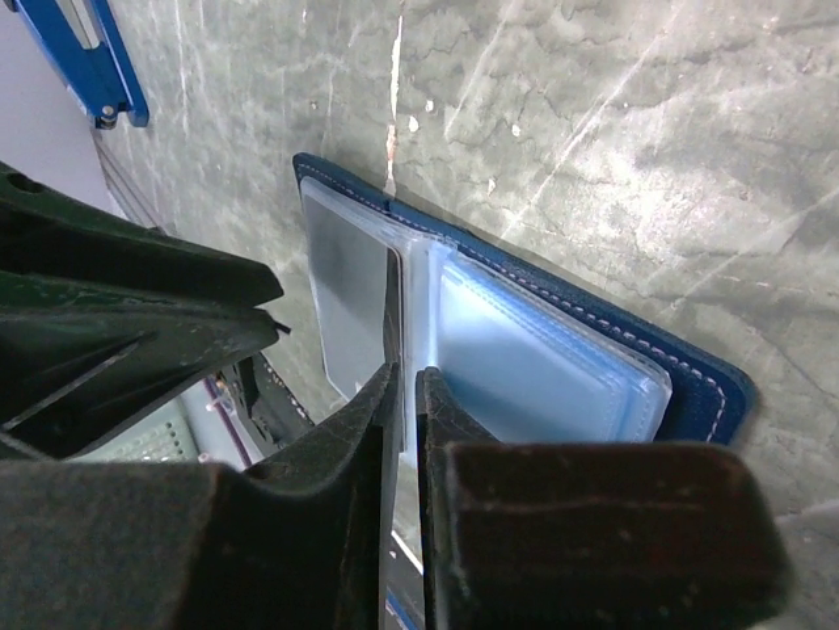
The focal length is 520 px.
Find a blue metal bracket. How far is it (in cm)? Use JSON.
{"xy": [79, 59], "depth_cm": 33.1}
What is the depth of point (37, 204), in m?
0.15
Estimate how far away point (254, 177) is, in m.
0.24
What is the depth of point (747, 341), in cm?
8.6
